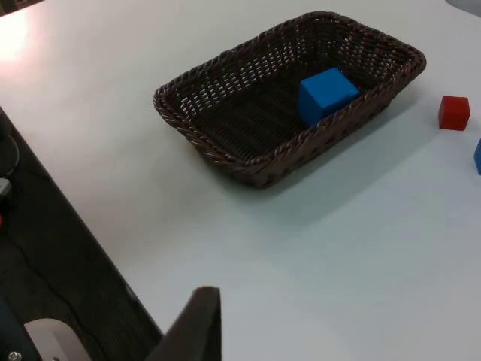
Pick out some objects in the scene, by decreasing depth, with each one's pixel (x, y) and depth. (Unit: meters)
- brown wicker basket: [237, 107]; 0.599 m
- red cube: [454, 112]; 0.542 m
- blue cube: [477, 153]; 0.518 m
- blue cube: [322, 95]; 0.517 m

